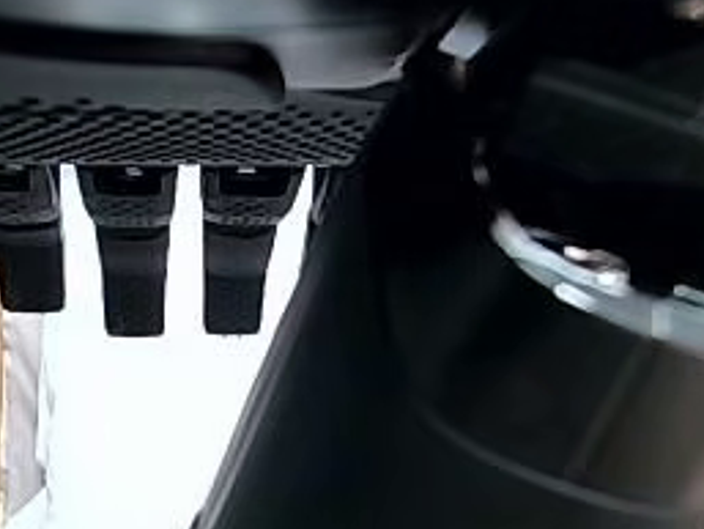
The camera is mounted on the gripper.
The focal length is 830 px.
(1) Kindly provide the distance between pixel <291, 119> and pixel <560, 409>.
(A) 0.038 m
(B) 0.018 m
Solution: A
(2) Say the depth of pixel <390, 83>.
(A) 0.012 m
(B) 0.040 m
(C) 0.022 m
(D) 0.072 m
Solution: D
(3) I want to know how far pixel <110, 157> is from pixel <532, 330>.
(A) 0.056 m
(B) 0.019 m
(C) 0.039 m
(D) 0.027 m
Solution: A
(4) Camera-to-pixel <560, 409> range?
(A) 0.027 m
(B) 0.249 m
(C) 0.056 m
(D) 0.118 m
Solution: C
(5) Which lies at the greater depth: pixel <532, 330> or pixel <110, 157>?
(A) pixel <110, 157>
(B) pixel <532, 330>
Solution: A
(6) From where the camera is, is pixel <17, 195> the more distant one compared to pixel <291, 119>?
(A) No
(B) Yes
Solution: B
